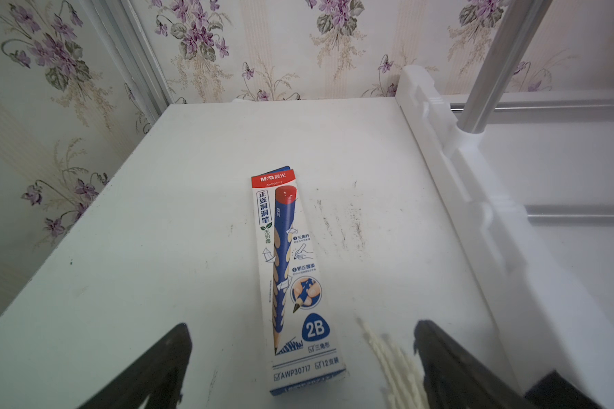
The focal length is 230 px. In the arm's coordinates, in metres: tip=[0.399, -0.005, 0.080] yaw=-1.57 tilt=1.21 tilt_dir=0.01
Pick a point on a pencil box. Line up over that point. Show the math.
Pencil box: pixel (303, 352)
Going straight down, the gripper lands at: (308, 363)
Error right in the picture ≈ -0.003 m
Error up in the picture ≈ 0.005 m
Picture right, in the arm's axes = (cos(yaw), sin(yaw)) = (cos(-1.57), sin(-1.57)) = (0.001, -1.000)
Picture up, in the arm's axes = (-sin(yaw), cos(yaw)) = (1.000, 0.001)
Move = error right · picture right + error up · picture up = -0.003 · (0.001, -1.000) + 0.005 · (1.000, 0.001) = (0.005, 0.003) m
Goal = tip + move = (0.399, -0.005) + (0.005, 0.003) = (0.404, -0.002) m
Distance to move = √(0.005² + 0.003²) = 0.006 m
Lined up before the move (within 0.02 m)? 0.006 < 0.02, so yes
